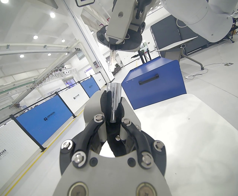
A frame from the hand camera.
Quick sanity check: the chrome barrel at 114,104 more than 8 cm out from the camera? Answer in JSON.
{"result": true}
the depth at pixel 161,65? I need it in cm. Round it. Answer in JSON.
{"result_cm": 58}
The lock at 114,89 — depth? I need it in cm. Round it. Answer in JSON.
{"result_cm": 12}
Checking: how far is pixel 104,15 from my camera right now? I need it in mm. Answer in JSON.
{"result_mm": 5139}
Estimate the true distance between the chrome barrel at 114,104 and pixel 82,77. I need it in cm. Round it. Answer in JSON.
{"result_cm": 726}
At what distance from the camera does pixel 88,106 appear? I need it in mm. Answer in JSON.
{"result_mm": 95}
